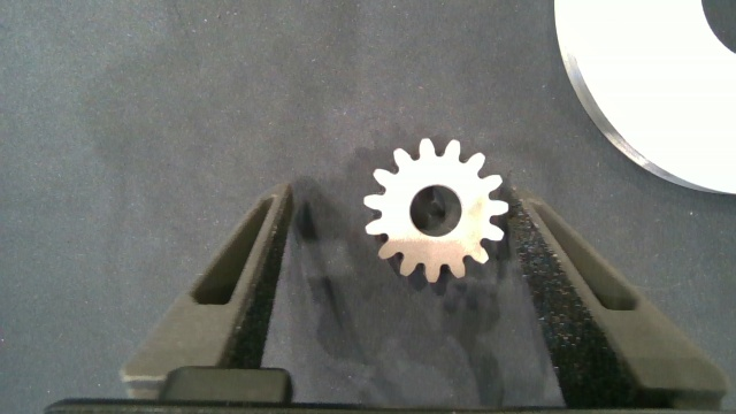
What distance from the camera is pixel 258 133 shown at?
0.436 feet

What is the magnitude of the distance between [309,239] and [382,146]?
42 mm

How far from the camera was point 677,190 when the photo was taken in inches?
5.41

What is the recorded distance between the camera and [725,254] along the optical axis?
140mm

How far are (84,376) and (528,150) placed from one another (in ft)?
0.60

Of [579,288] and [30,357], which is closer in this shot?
[579,288]

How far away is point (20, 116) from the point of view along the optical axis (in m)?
0.13

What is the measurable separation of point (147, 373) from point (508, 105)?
0.13 meters

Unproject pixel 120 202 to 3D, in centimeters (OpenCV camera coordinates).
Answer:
(-8.9, -0.1, 13.3)

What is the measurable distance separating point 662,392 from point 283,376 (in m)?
0.07

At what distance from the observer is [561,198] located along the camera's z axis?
5.38 inches

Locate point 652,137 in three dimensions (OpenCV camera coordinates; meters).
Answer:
(0.098, -0.024, 0.127)

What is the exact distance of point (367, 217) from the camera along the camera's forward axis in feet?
0.44

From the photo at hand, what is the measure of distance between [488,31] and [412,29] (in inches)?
1.07

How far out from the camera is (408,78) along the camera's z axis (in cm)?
13.2

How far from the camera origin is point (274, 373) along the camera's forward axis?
0.06 metres

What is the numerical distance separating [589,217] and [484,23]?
8.1 centimetres

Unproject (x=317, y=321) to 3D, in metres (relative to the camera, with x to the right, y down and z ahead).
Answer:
(-0.018, 0.042, 0.138)

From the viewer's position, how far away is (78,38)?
12.9 cm

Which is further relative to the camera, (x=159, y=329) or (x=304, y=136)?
(x=304, y=136)

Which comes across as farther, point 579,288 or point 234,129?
point 234,129
